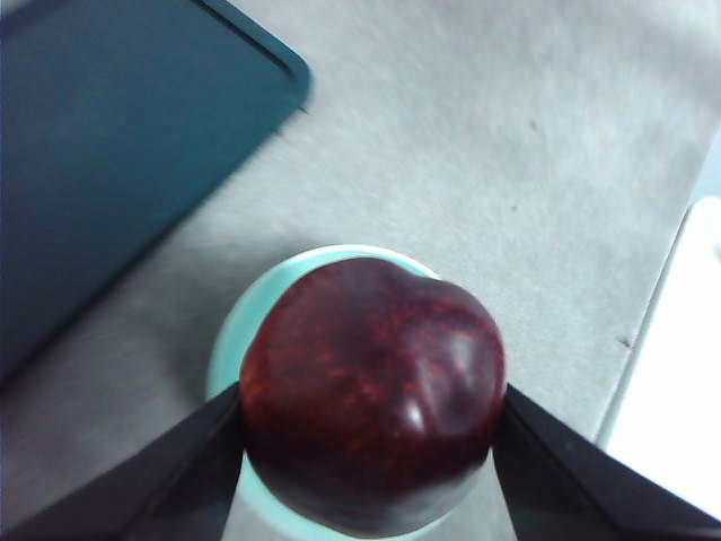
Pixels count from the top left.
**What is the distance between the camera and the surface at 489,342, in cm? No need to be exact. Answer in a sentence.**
The surface at 489,342 has a depth from the camera of 11 centimeters.

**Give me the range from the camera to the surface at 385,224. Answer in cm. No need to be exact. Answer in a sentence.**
The estimated depth of the surface at 385,224 from the camera is 31 centimeters.

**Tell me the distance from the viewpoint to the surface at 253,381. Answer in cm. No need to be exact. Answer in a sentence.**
The estimated depth of the surface at 253,381 from the camera is 11 centimeters.

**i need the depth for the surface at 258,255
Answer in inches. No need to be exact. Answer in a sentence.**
Relative to the camera, the surface at 258,255 sits at a depth of 11 inches.

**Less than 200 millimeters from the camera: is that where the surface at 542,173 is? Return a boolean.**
false

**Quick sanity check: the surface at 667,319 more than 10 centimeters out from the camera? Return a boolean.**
true

